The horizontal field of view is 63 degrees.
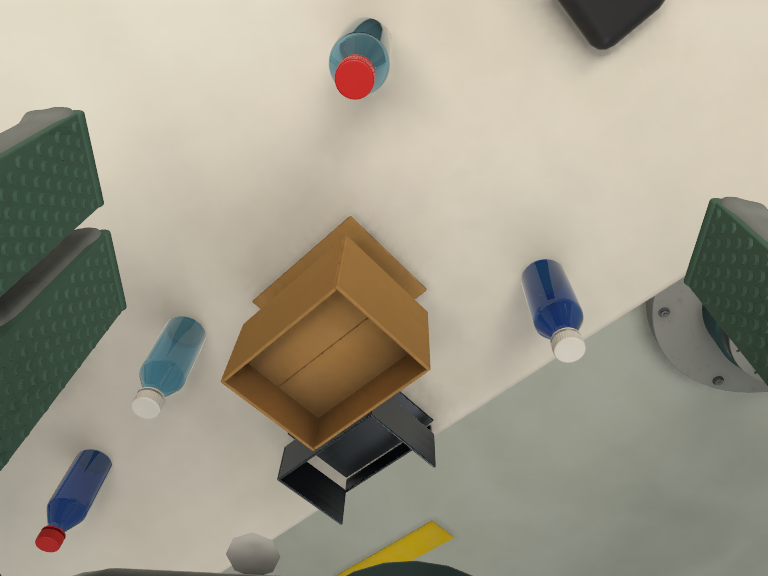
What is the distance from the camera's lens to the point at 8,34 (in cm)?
46.9

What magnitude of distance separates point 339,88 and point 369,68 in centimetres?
2.1

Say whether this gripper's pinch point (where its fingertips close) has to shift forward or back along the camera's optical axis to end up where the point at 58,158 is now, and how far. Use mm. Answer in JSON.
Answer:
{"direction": "back", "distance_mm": 25}

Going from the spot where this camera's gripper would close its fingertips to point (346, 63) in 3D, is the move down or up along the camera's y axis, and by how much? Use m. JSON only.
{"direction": "up", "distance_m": 0.115}

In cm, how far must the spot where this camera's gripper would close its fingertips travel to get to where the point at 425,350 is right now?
31.7

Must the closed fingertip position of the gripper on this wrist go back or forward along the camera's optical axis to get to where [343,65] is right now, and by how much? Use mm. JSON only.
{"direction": "forward", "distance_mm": 191}

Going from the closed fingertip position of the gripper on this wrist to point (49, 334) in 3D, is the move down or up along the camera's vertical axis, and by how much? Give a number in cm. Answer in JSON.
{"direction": "down", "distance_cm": 2.8}

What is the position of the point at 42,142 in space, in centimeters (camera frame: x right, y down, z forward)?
(-7.8, -3.3, 14.3)

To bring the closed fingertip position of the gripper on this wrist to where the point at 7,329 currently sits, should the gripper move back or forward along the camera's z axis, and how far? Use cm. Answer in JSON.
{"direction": "back", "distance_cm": 3.9}

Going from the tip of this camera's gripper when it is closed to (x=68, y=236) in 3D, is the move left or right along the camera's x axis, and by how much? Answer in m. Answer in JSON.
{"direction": "left", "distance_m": 0.091}

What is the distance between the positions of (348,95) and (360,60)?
2.1 centimetres

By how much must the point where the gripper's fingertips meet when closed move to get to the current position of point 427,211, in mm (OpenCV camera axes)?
(33, -49, 357)

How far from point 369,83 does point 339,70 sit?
0.063 feet

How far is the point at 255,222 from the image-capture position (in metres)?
0.54

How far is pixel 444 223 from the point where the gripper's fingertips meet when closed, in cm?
36.7

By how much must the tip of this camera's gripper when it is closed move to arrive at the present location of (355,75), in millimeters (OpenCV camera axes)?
(-21, -109, 194)

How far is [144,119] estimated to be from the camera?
49.9cm

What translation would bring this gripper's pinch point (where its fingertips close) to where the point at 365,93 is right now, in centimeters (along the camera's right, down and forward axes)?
(-1.6, -10.0, 19.9)

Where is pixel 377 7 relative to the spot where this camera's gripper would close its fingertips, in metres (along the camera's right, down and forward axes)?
(-0.009, -0.186, 0.276)

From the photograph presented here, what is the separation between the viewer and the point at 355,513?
1.84 metres
